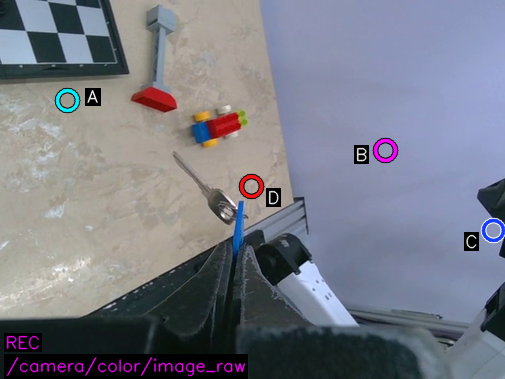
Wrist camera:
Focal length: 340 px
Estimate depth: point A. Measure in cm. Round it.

Approximately 44 centimetres.

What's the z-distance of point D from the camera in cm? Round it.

Approximately 74 centimetres.

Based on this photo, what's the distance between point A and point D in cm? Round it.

Approximately 40 centimetres.

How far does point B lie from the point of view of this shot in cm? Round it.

Approximately 75 centimetres.

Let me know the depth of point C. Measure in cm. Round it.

Approximately 67 centimetres.

